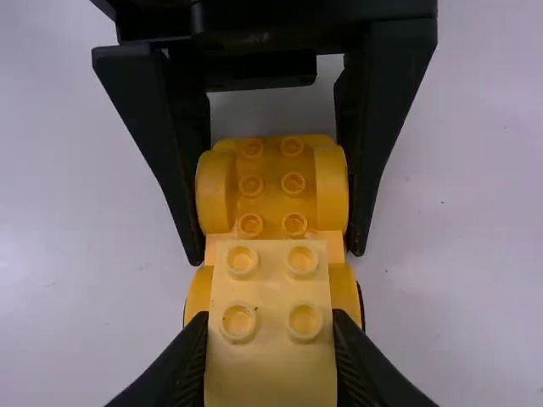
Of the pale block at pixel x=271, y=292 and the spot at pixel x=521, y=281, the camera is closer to the pale block at pixel x=271, y=292.
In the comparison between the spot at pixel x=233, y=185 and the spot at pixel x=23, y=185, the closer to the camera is the spot at pixel x=233, y=185.
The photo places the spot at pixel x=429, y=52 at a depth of 4 inches.
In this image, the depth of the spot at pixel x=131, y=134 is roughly 4 inches.
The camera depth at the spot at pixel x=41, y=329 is 5 inches.
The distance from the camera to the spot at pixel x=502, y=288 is 5 inches.
